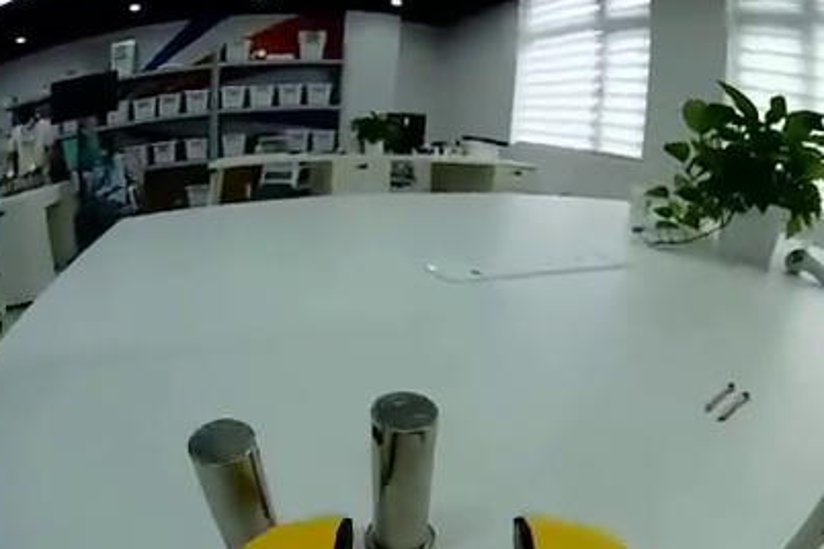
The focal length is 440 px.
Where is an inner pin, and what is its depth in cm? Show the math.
Location: (404, 474)
Edges: (372, 480), (432, 481)
Size in pixels = sqrt((432 - 372)^2 + (481 - 480)^2) = 60 px
Real size: about 1.8 cm
Distance = focal length * real size / size in pixels = 440 * 1.8 / 60 = 13.2 cm
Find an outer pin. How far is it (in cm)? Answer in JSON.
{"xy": [228, 482], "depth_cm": 10.0}
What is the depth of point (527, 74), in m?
3.64
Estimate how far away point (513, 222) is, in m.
0.73
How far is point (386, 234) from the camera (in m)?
0.59
